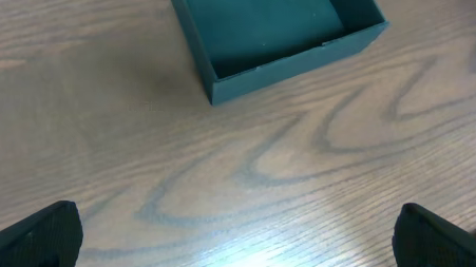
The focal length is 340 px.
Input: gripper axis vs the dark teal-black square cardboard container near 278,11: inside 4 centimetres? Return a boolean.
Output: false
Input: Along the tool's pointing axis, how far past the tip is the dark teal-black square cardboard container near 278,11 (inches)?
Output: 15.0 inches more.
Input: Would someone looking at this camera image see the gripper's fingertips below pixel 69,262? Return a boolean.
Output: False.
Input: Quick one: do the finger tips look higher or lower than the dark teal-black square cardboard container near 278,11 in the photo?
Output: The finger tips are lower in the photo.
